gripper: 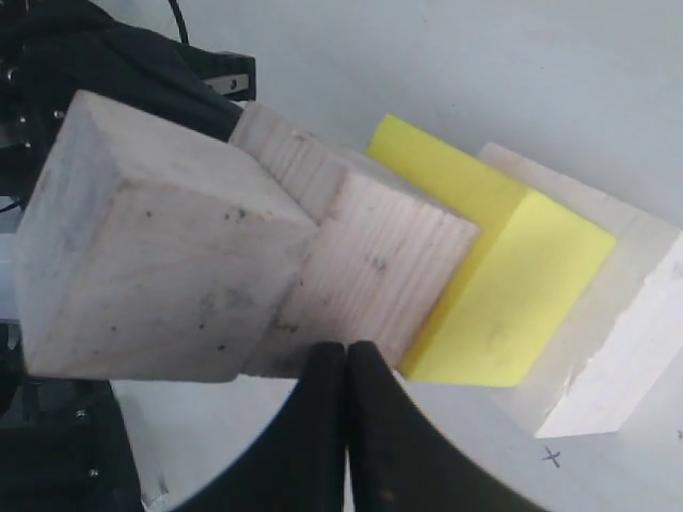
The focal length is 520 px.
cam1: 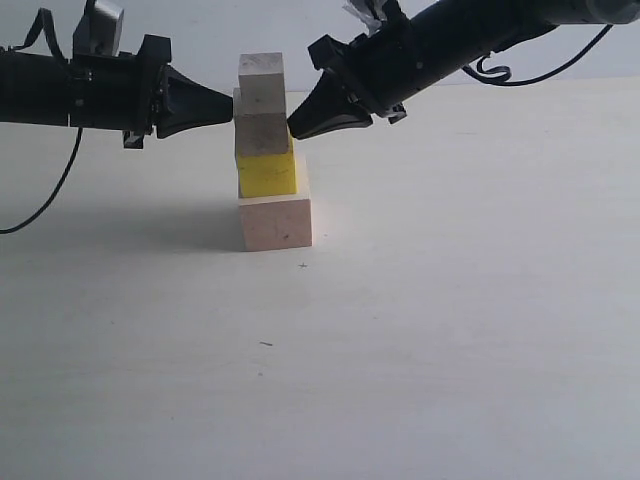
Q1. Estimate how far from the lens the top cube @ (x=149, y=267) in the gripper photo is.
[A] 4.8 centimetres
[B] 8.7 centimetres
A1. B

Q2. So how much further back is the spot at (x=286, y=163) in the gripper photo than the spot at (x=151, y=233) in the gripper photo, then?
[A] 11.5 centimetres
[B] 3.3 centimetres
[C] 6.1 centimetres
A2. B

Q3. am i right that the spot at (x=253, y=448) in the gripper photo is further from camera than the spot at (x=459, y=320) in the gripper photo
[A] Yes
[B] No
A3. B

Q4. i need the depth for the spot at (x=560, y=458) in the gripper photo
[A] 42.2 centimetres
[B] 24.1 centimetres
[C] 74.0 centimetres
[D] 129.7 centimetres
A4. B

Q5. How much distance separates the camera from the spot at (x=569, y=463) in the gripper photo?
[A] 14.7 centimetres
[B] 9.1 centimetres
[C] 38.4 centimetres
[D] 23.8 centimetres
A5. D

